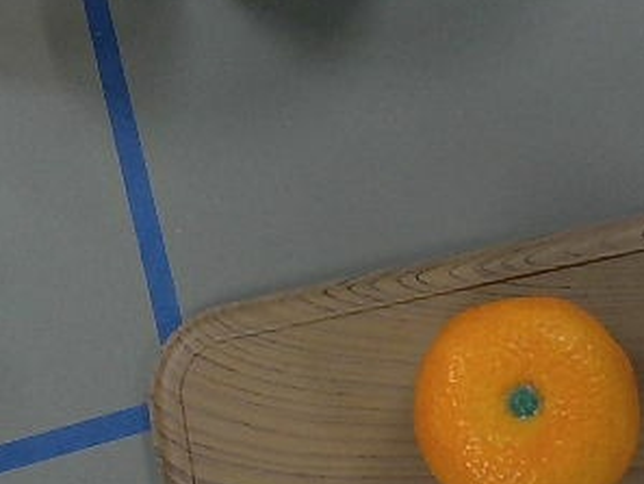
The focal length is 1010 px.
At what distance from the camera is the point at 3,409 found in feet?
1.246

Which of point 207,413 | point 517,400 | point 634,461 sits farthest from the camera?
point 207,413

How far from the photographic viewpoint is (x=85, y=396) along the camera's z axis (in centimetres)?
37.7

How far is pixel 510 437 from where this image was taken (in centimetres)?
29.6

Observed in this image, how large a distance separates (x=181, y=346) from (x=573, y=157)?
0.522ft

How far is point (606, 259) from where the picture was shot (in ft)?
1.154

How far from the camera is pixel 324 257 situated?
0.375 m

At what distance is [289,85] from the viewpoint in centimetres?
39.0

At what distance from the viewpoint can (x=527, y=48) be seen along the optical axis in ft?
1.246

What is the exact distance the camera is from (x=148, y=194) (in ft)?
1.276

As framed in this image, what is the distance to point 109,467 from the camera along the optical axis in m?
0.369

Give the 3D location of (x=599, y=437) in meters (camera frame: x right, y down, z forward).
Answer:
(0.080, 0.057, 0.295)

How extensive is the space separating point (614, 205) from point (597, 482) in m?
0.109

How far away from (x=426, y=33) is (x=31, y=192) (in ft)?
0.546

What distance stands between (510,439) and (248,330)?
10.8 centimetres

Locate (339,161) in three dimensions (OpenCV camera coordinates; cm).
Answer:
(0.7, -3.1, 38.1)

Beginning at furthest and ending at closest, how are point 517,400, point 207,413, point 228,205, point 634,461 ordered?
point 228,205 > point 207,413 > point 634,461 > point 517,400

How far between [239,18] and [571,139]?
0.137 metres

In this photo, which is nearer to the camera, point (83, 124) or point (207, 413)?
point (207, 413)

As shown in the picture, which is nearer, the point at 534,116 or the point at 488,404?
the point at 488,404

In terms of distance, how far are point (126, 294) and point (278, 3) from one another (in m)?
0.129

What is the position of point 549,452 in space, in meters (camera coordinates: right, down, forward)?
(0.066, 0.061, 0.294)

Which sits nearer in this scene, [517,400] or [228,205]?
[517,400]
